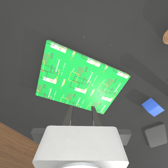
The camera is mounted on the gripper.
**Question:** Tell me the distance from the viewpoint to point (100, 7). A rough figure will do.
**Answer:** ~6 in

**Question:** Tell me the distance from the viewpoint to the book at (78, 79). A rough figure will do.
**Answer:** ~8 in

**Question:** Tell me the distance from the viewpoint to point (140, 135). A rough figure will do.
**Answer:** ~14 in

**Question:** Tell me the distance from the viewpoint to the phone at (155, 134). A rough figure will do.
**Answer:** ~14 in

